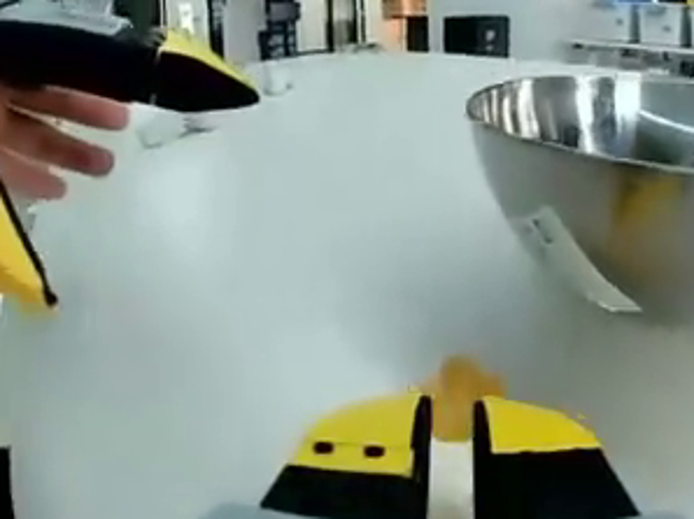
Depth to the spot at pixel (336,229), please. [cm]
The camera is separated from the spot at pixel (336,229) by 31.6 cm.

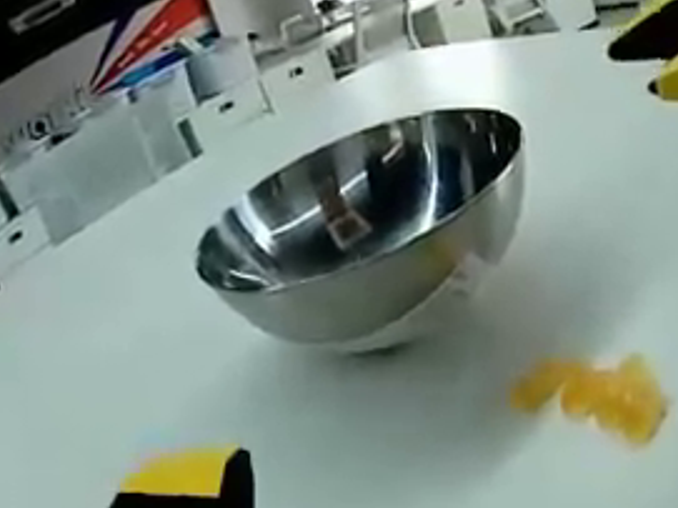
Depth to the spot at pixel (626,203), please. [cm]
The camera is separated from the spot at pixel (626,203) by 31.7 cm.

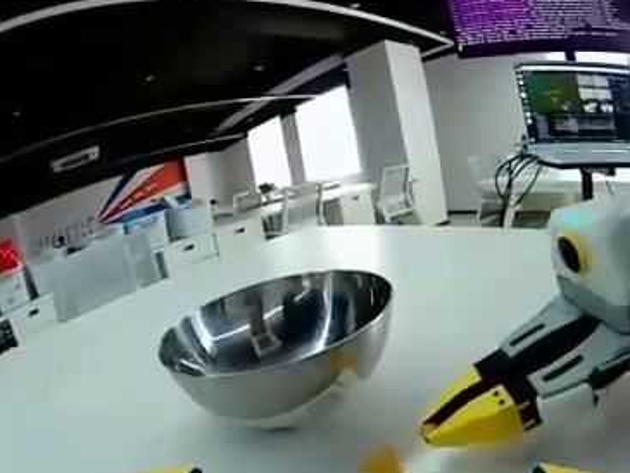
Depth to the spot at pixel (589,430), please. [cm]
The camera is separated from the spot at pixel (589,430) by 17.0 cm.

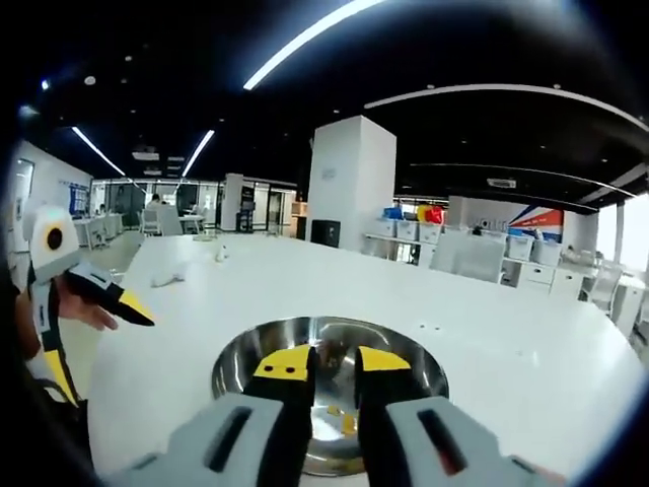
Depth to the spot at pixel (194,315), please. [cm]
The camera is separated from the spot at pixel (194,315) by 36.1 cm.

